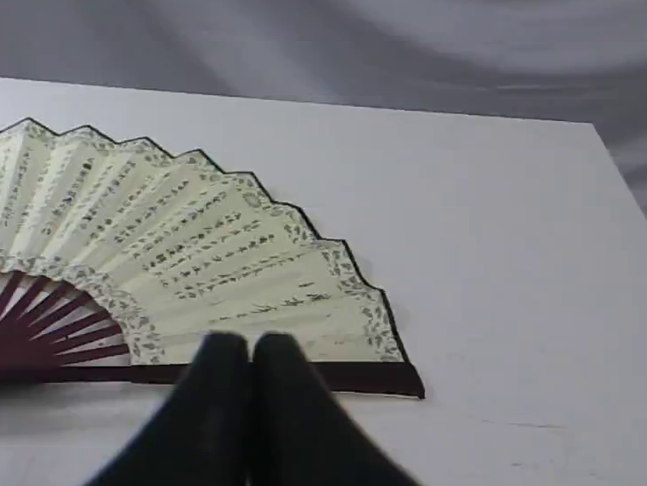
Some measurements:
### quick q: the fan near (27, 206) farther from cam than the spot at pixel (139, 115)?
nope

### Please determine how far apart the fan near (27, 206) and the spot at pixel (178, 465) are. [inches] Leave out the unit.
23.8

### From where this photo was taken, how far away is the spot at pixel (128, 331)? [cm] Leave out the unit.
54.4

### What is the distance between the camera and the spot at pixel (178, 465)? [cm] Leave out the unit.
7.9

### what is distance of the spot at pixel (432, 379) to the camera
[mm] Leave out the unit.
573

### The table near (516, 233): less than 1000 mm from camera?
yep

